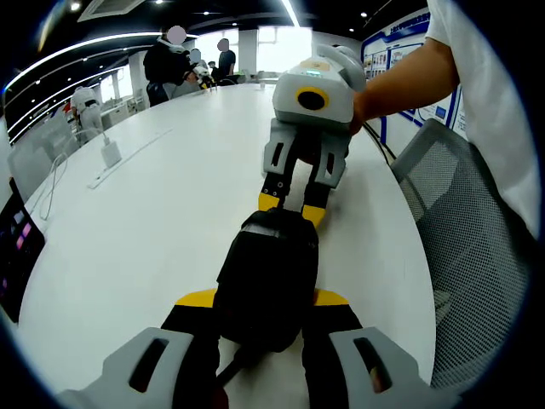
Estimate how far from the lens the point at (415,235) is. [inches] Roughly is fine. It's roughly 7 inches from the lens.
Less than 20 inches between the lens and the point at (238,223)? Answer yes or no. yes
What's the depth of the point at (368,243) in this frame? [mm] It's about 181 millimeters away.
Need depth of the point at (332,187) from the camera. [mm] I'd say 167 millimeters.
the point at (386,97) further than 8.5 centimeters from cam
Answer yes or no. yes
